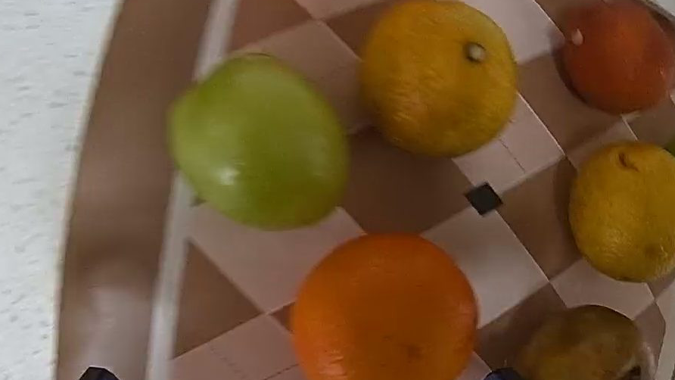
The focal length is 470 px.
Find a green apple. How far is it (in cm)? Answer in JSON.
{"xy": [259, 146], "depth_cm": 14.5}
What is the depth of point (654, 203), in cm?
15.3
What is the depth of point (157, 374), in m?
0.190
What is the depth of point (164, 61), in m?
0.185
